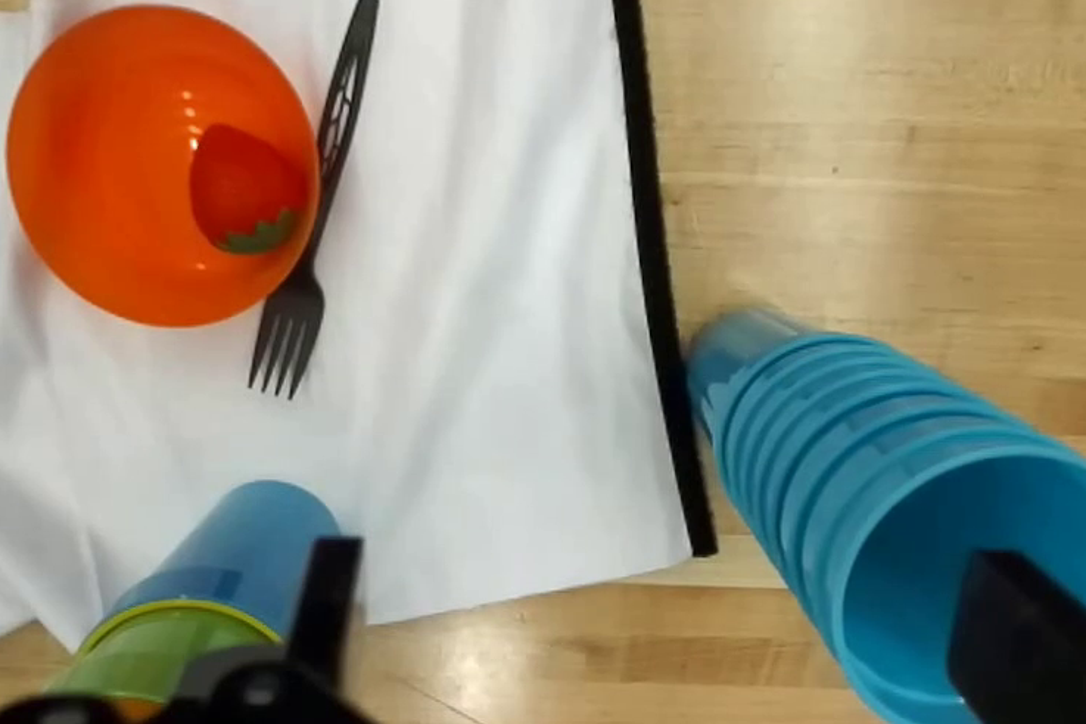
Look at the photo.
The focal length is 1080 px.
Prompt: Tell me how wide the red strawberry at <248, 180> is. I need it in meters. Just the number.
Response: 0.044

Prompt: Can you tell whether the orange bowl at <149, 74> is broader than 0.2 m?
Response: No.

Prompt: The black fork at <293, 310> is how far from the camera? I need it in meters. Just the number.
Response: 0.465

